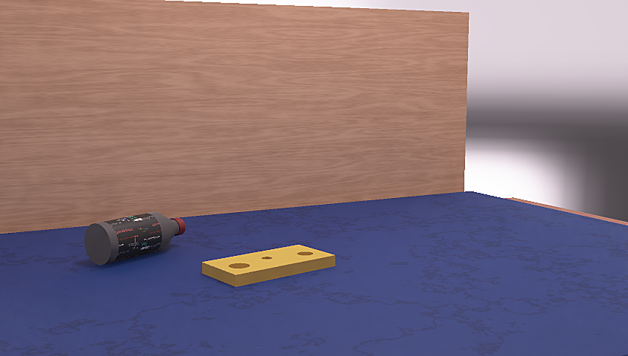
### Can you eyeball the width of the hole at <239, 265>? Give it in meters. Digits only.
0.03

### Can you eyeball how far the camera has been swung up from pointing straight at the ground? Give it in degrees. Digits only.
82

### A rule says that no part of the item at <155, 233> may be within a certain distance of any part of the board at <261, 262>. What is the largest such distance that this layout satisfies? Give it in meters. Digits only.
0.13

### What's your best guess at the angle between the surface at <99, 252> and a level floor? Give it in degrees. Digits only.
90

